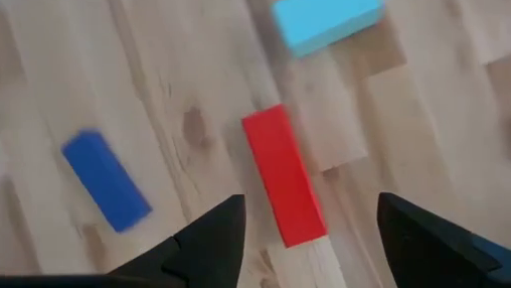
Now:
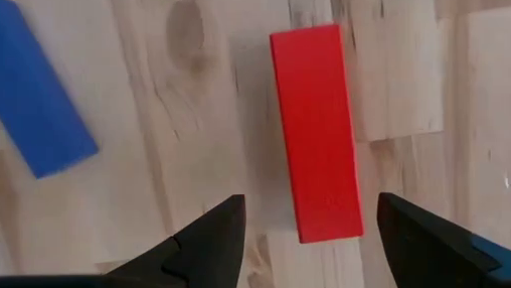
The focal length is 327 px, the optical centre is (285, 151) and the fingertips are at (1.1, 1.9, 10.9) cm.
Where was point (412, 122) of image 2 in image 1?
[347, 154]
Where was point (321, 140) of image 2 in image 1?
[284, 176]
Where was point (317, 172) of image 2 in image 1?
[286, 197]
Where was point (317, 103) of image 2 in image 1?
[276, 153]
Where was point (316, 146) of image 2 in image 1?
[281, 180]
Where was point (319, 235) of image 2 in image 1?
[297, 239]
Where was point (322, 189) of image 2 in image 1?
[291, 207]
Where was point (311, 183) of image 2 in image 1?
[283, 205]
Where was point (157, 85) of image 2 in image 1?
[182, 163]
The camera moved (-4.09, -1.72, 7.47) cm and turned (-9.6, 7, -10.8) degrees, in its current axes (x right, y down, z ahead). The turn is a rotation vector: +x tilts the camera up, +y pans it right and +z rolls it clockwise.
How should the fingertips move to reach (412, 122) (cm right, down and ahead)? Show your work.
Same point in image 1: (347, 154)
Lens distortion: small
With the camera's turn undone = (347, 154) rotated by (9.6, -7, 10.8) degrees = (310, 107)
Shift in x = 310 - 412 = -102 px
Pixels from centre = 310 - 285 = 25 px
Depth = (focal length × move right - pixels from centre × move ahead) / shift = (327 × (-4.09) - 25 × 7.47) / (-102) = (-1337.43 - 186.75) / (-102) = -1524.18 / (-102) = 14.9 cm
Right of the camera = (x - centre x) × depth / focal length = (412 - 285) × 14.9 / 327 = 5.8 cm
Down from the camera = (y - centre y) × depth / focal length = (122 - 151) × 14.9 / 327 = -1.3 cm
From the fingertips = (right, down, depth) - fingertips = (5.8, -1.3, 14.9) - (1.1, 1.9, 10.9) = (4.7, -3.2, 4.0) cm
Would closing now pinch that exact spot? no
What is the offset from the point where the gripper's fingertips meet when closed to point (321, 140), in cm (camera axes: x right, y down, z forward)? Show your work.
Same point in image 1: (284, 176)
Lens distortion: small
With the camera's turn undone = (284, 176) rotated by (9.6, -7, 10.8) degrees = (244, 117)
Shift in x = 244 - 321 = -77 px
Pixels from centre = 244 - 285 = -41 px
Depth = (focal length × move right - pixels from centre × move ahead) / shift = (327 × (-4.09) - (-41) × 7.47) / (-77) = (-1337.43 - (-306.27)) / (-77) = -1031.16 / (-77) = 13.4 cm
Right of the camera = (x - centre x) × depth / focal length = (321 - 285) × 13.4 / 327 = 1.5 cm
Down from the camera = (y - centre y) × depth / focal length = (140 - 151) × 13.4 / 327 = -0.5 cm
From the fingertips = (right, down, depth) - fingertips = (1.5, -0.5, 13.4) - (1.1, 1.9, 10.9) = (0.4, -2.4, 2.5) cm
Would closing now pinch that exact spot? no
